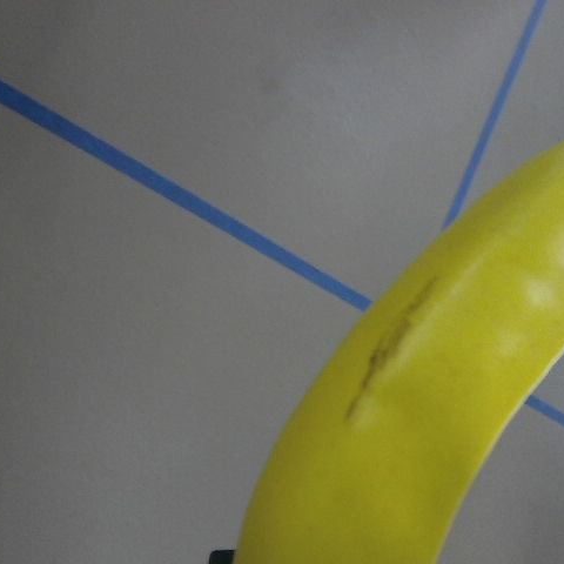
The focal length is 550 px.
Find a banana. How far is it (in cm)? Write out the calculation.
Pixel: (377, 457)
Opposite edges: (375, 303), (522, 402)
Span in the image = sqrt((522 - 375)^2 + (402 - 303)^2) = 177 px
Physical span ≈ 3.8 cm
Distance = focal length * physical span / span in the image = 550 * 3.8 / 177 = 11.8 cm
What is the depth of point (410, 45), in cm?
38.1
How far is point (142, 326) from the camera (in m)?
0.323
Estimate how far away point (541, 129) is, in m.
0.454
